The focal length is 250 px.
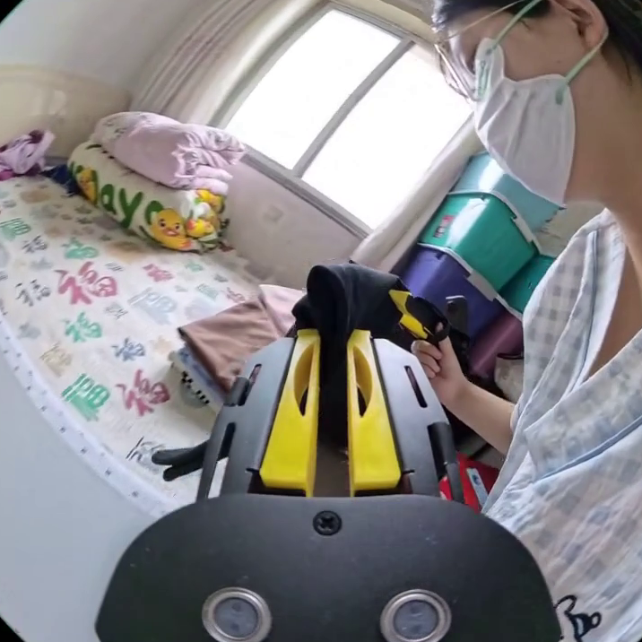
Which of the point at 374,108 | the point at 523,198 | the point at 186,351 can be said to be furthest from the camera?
the point at 374,108

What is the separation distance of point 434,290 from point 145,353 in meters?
1.054

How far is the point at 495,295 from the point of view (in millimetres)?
912

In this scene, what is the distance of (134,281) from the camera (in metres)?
0.771

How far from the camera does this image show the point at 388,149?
1.415m

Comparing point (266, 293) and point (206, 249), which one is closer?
point (266, 293)

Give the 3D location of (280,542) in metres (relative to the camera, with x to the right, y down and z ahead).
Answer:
(-0.009, 0.047, 0.041)

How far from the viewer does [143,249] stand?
0.967 meters

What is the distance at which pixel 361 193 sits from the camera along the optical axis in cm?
156.9

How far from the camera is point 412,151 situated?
1392mm

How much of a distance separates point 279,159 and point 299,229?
1.939 ft

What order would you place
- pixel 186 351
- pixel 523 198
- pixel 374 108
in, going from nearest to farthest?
pixel 186 351 → pixel 523 198 → pixel 374 108

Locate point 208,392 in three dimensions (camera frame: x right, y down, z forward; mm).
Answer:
(-293, 183, 602)

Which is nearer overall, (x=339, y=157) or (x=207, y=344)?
(x=207, y=344)

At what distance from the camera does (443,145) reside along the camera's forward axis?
4.336 ft

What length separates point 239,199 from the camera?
1453 mm

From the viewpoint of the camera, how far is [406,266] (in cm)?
132.1

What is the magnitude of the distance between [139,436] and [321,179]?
1.705m

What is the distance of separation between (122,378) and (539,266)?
60.20 inches

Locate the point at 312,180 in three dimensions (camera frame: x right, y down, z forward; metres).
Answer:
(-0.066, -0.959, 1.574)

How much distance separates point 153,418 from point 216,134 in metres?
1.161

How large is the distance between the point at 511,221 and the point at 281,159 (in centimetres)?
147.8
